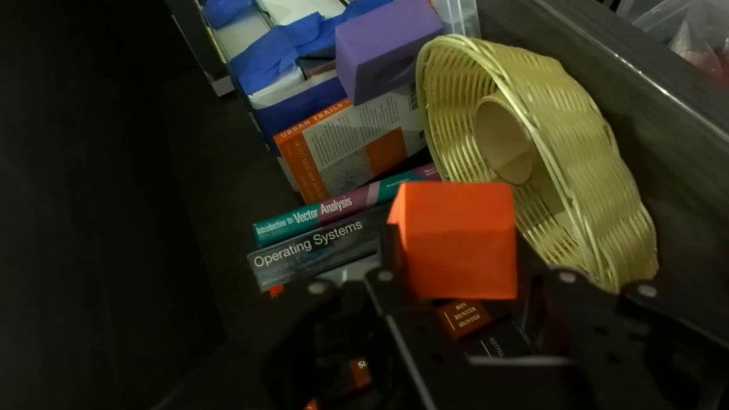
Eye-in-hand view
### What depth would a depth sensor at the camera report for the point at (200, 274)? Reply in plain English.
It's about 572mm away.

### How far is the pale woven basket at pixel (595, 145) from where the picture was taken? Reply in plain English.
About 249mm.

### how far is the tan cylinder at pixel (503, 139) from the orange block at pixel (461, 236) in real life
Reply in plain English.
I get 203mm.

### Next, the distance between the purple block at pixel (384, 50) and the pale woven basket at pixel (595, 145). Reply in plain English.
Estimated: 161mm.

